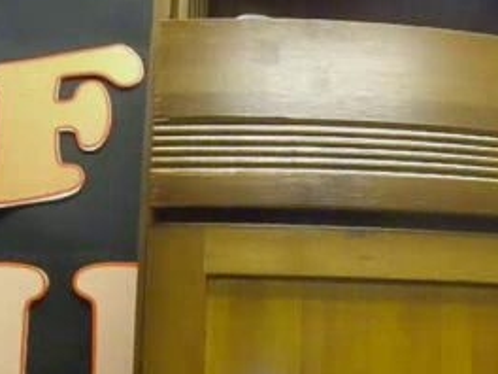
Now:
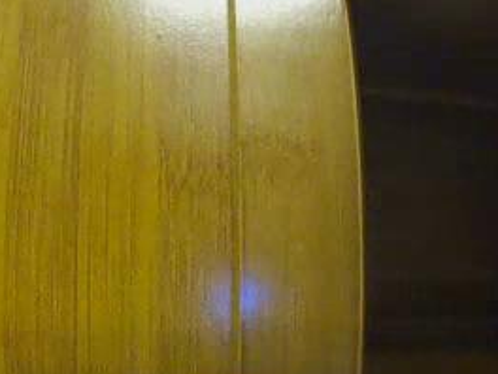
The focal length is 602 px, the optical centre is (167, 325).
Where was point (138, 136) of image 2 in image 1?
out of view
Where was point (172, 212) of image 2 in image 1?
out of view
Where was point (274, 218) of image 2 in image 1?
out of view
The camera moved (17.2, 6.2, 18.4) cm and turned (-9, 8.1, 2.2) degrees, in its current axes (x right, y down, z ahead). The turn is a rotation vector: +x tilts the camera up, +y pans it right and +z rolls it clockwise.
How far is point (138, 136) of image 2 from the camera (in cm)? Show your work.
Same point in image 1: out of view, so can't triangulate
Depth by eye ≈ 14.9 cm
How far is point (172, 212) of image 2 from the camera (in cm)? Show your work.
Same point in image 1: out of view, so can't triangulate
Depth by eye ≈ 15.0 cm
